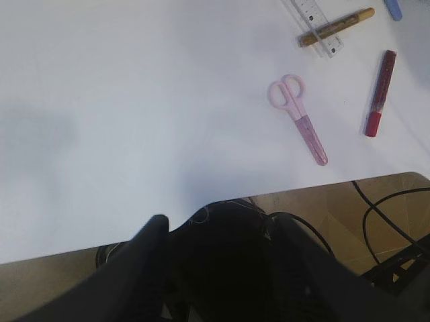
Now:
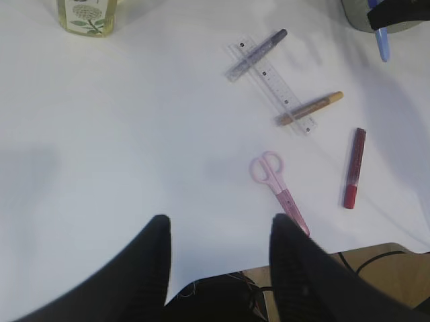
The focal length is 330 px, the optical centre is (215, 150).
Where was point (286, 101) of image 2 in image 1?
[311, 17]
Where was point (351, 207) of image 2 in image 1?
[373, 135]
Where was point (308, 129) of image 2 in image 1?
[333, 50]
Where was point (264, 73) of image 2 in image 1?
out of view
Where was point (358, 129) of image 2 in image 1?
[387, 52]
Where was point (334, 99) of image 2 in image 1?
[364, 17]
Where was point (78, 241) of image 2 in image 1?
[93, 162]
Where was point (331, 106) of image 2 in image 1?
[360, 25]
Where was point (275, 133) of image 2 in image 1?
[297, 54]
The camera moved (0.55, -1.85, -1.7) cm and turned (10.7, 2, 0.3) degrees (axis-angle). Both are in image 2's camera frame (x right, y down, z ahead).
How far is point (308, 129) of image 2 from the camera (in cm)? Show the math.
Same point in image 1: (333, 50)
Lens distortion: small
Corrected for the turn = (333, 50) rotated by (-10.7, -2, -0.3) degrees = (316, 115)
Shift in y = 115 - 129 = -14 px
Pixels from centre = 115 - 150 = -35 px
Depth = (focal length * move down - pixels from centre * move ahead) / shift = (330 * (-1.85) - (-35) * (-1.7)) / (-14) = (-610.5 - 59.5) / (-14) = -670 / (-14) = 47.9 cm
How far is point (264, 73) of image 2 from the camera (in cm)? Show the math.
Same point in image 1: out of view, so can't triangulate
Depth by eye ~ 47.3 cm
